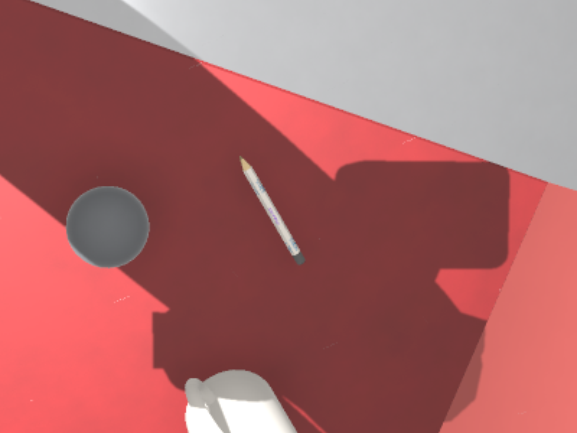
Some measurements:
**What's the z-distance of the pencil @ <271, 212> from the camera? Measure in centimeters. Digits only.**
49.8

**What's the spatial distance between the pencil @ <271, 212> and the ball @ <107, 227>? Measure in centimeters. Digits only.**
13.6

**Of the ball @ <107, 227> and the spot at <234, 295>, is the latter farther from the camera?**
yes

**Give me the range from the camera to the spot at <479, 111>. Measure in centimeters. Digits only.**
155.4

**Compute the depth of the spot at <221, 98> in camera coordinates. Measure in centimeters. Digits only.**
47.0

